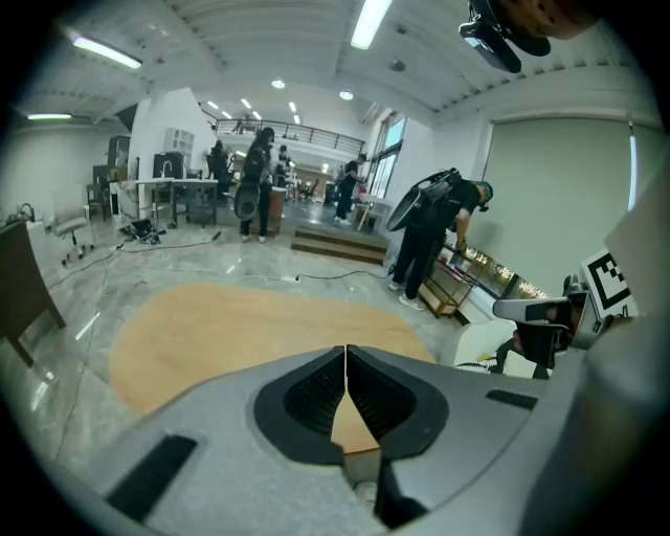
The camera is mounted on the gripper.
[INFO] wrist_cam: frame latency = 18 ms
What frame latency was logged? The logged frame latency was 18 ms.
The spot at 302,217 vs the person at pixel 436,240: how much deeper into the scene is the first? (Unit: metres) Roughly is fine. 1.8
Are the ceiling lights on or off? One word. On
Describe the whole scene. A fisheye view looks past a gripper's jaws, over a light wooden surface, into a bright white room with a shiny floor. Several people stand around the room, some wearing large gear on their backs, and one on the right leans over a cluttered table. Desks, chairs and cables are spread around, with a railing on an upper level at the back.
